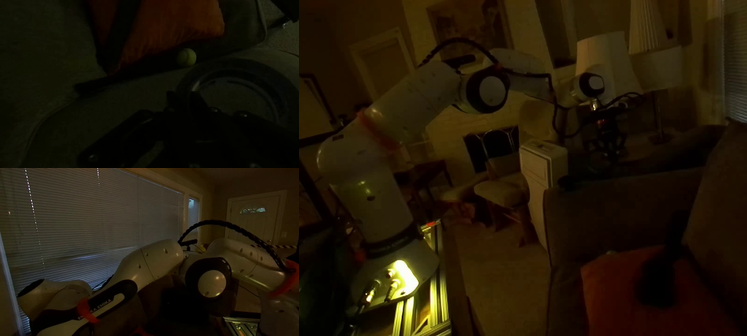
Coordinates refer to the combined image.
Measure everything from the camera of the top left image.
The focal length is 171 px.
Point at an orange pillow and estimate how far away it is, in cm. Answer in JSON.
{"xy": [168, 25], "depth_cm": 45.8}
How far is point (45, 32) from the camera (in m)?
0.36
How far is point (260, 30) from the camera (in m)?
0.55
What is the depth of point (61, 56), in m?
0.38
